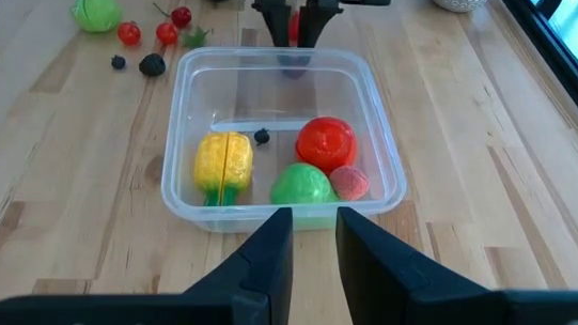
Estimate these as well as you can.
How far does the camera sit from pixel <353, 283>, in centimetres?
About 8.7 centimetres.

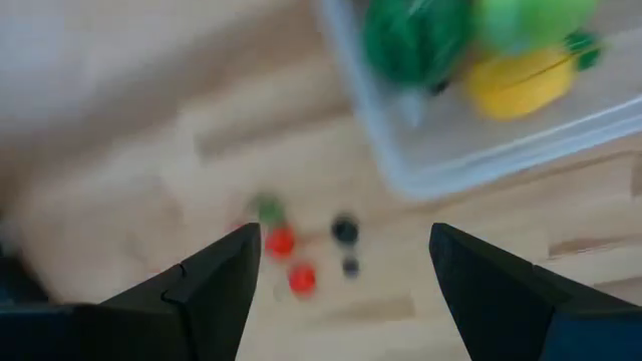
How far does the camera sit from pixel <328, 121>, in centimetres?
About 24.6 centimetres.

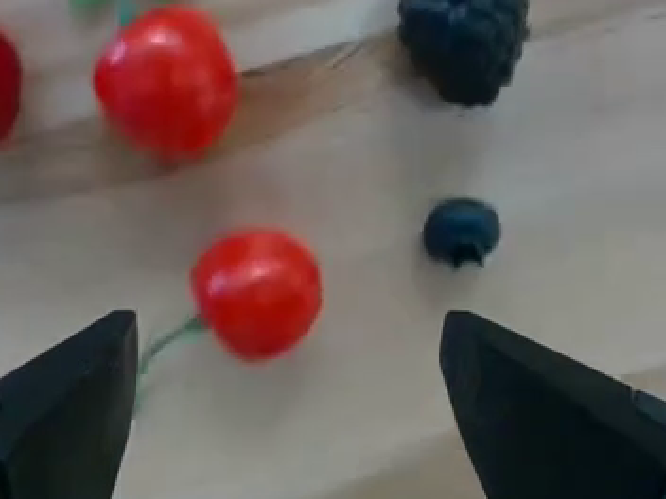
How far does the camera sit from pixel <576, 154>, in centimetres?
About 14.3 centimetres.

